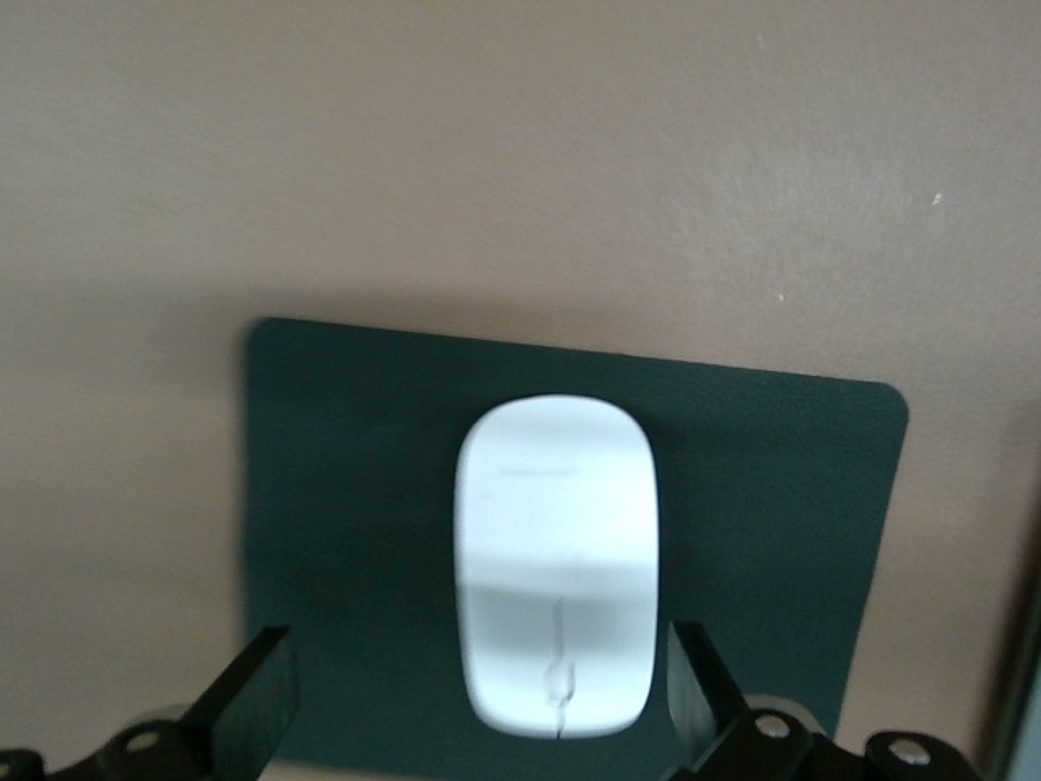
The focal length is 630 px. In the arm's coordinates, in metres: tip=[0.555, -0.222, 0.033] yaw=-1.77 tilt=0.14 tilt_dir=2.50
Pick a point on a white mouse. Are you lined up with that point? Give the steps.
White mouse: pixel (557, 552)
Going straight down, the gripper lands at: (494, 593)
Error right in the image ≈ 0.019 m
Error up in the image ≈ 0.013 m
Image right, in the arm's axes = (cos(yaw), sin(yaw)) = (cos(-1.77), sin(-1.77)) = (-0.198, -0.980)
Image up, in the arm's axes = (-sin(yaw), cos(yaw)) = (0.980, -0.198)
Move = error right * image right + error up * image up = 0.019 * (-0.198, -0.980) + 0.013 * (0.980, -0.198) = (0.009, -0.021) m
Target = tip + move = (0.555, -0.222) + (0.009, -0.021) = (0.564, -0.243) m
Length of the move = sqrt(0.009^2 + (-0.021)^2) = 0.023 m
Lined up (within 0.02 m)? 0.023 >= 0.02, so no
